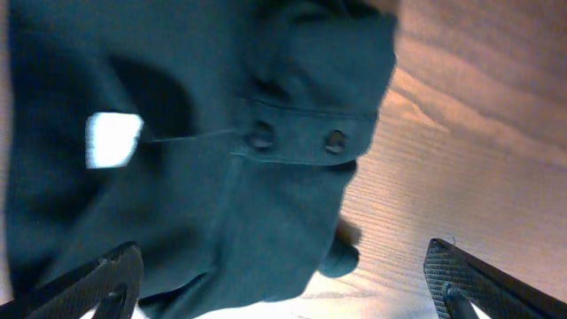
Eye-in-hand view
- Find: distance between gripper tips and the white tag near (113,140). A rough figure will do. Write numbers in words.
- one hundred sixty-six millimetres
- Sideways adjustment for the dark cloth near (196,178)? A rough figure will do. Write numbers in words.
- left by sixty-two millimetres
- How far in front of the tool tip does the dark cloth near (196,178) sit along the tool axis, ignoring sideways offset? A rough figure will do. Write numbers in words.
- one hundred eleven millimetres
